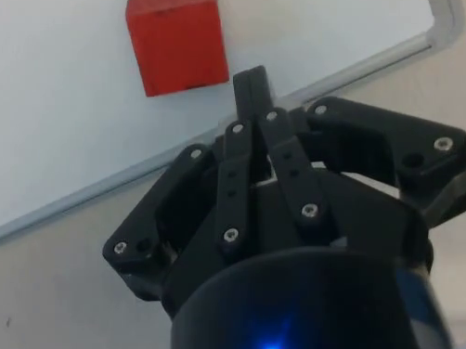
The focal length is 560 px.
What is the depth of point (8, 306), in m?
0.521
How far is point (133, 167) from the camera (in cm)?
41.7
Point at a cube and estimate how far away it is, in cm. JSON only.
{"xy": [176, 30], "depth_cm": 30.1}
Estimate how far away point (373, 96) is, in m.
0.383
